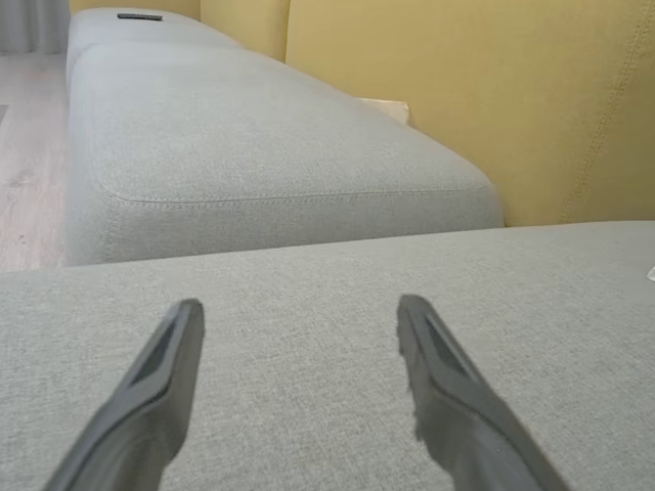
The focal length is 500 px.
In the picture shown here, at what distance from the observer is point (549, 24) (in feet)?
2.287

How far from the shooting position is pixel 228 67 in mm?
1092

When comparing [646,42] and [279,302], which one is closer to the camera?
[279,302]

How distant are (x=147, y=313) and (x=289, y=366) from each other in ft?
0.291

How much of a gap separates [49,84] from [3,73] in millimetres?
358

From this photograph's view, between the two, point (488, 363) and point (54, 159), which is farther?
point (54, 159)

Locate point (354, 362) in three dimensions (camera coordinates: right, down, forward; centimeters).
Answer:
(1.3, 5.8, 24.4)

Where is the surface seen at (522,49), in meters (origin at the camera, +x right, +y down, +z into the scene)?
(0.277, -0.279, 0.737)

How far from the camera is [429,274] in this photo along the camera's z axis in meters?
0.344

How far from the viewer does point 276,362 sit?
237mm

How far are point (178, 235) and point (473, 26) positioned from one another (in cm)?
60.3

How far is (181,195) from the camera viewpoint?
52.7 centimetres

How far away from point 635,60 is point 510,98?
172 mm

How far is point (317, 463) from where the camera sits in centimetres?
18.6

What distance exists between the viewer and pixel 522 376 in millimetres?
248

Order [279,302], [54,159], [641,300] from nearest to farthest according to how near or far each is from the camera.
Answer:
1. [279,302]
2. [641,300]
3. [54,159]

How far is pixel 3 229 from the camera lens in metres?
1.086

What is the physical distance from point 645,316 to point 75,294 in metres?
0.351

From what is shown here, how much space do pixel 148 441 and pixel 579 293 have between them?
0.332 meters

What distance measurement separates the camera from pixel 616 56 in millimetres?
629

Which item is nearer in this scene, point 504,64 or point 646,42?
point 646,42

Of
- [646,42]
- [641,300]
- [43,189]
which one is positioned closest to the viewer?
[641,300]

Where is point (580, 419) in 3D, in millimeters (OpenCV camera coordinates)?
(115, 79, 227)
